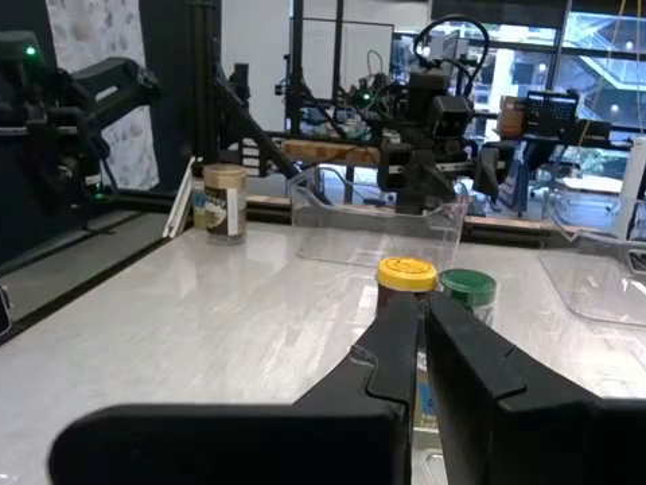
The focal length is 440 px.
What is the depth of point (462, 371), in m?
0.07
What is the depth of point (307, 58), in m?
3.26
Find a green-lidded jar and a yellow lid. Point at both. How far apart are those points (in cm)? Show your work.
Green-lidded jar: pixel (467, 284), depth ≈ 32.7 cm
Yellow lid: pixel (405, 274), depth ≈ 33.4 cm
Offset across the image ≈ 4.6 cm
Depth offset = 33.4 - 32.7 = 0.7 cm
Straight-line distance = sqrt(offset across the image^2 + depth offset^2) = sqrt(4.6^2 + 0.7^2) = 4.7 cm
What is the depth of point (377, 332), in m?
0.08
